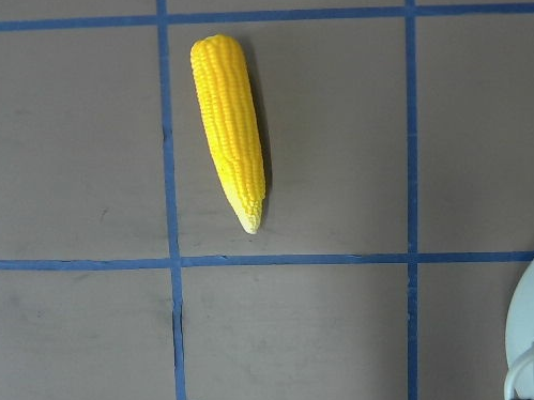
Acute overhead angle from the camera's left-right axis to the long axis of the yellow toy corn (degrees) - 80 degrees
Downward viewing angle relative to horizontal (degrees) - 82 degrees
